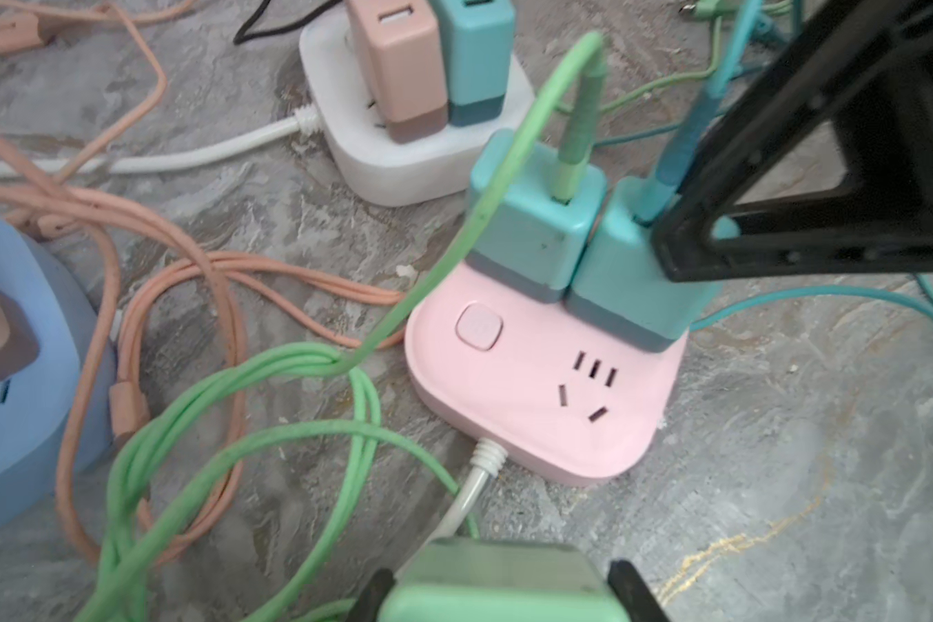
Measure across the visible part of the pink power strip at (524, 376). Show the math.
True span ≈ 9.5 cm
Opposite edges: (405, 337), (659, 420)
Apparent span = √((659 - 405)² + (420 - 337)²) = 267 px
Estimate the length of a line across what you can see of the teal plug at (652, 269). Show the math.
True span ≈ 4.0 cm
Opposite edges: (591, 239), (712, 299)
Apparent span = √((712 - 591)² + (299 - 239)²) = 135 px
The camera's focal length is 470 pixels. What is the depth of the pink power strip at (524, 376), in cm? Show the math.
Depth = focal length × true span / apparent span = 470 × 9.5 / 267 = 16.7 cm
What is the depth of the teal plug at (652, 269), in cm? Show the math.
Depth = focal length × true span / apparent span = 470 × 4.0 / 135 = 13.9 cm
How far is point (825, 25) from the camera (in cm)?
13.2
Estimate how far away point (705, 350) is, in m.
0.215
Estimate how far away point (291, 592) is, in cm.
13.3
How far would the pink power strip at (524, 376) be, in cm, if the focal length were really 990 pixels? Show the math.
Depth = focal length × true span / apparent span = 990 × 9.5 / 267 = 35.2 cm
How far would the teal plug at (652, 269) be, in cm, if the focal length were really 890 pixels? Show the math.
Depth = focal length × true span / apparent span = 890 × 4.0 / 135 = 26.4 cm
